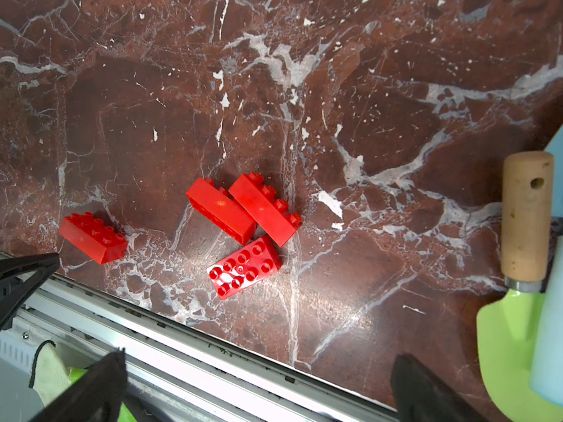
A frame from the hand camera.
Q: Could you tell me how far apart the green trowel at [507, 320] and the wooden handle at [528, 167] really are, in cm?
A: 10.5 centimeters.
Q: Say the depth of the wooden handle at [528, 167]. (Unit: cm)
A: 16.5 centimeters.
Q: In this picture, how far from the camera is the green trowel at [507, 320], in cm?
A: 19.7 centimeters.
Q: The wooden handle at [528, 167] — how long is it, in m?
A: 0.080 meters.
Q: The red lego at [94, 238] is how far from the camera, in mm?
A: 280 millimeters.
